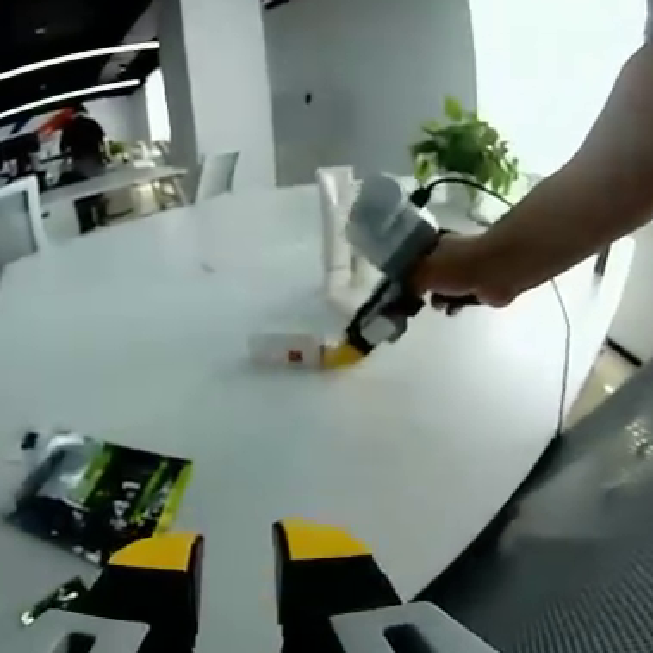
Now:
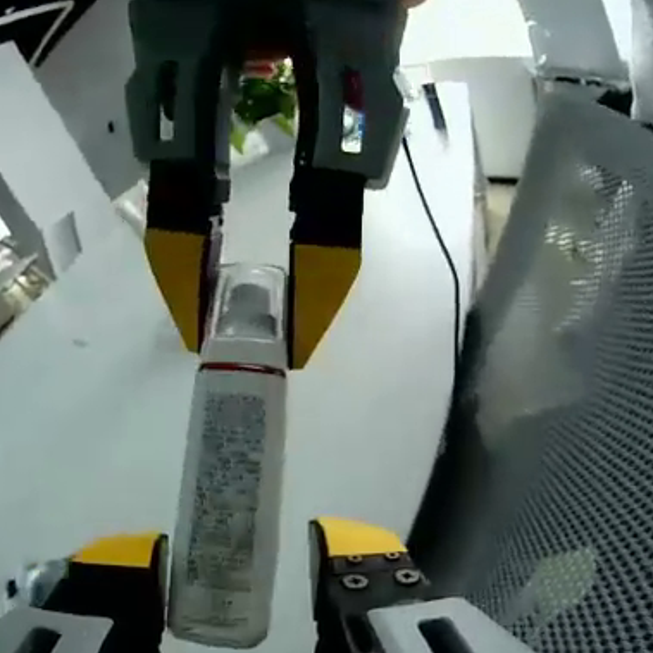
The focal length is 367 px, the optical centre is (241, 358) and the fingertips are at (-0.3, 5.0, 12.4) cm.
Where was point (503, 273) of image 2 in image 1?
[589, 428]
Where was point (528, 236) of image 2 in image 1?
[616, 416]
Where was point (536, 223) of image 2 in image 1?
[628, 410]
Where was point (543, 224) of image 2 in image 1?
[632, 414]
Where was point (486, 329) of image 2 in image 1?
[558, 460]
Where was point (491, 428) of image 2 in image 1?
[517, 536]
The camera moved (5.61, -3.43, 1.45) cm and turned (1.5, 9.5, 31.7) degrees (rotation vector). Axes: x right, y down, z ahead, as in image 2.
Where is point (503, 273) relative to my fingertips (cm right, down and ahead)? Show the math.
Same point in image 1: (589, 428)
Lens distortion: too large to triangulate
Estimated depth: about 23.2 cm
Right of the camera: about 21.0 cm
Down from the camera: about -6.8 cm
Offset = (right, down, depth) - fingertips = (21.0, -6.8, 23.2) - (-0.3, 5.0, 12.4) = (21.3, -11.8, 10.8) cm
Is that point where the fingertips would close? no
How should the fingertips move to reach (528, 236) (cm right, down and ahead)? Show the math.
Same point in image 1: (616, 416)
Lens distortion: too large to triangulate
Estimated depth: about 19.6 cm
Right of the camera: about 21.0 cm
Down from the camera: about -8.9 cm
Offset = (right, down, depth) - fingertips = (21.0, -8.9, 19.6) - (-0.3, 5.0, 12.4) = (21.3, -13.9, 7.2) cm
Is that point where the fingertips would close? no
